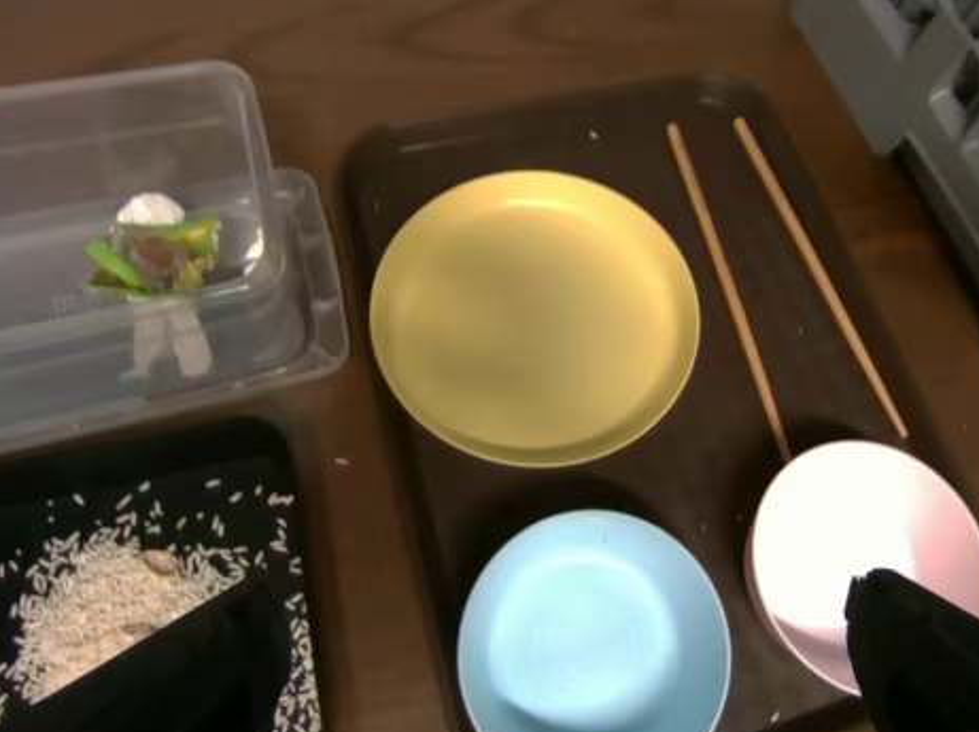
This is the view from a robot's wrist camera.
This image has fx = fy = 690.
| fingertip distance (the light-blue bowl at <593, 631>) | 10.1 in. |
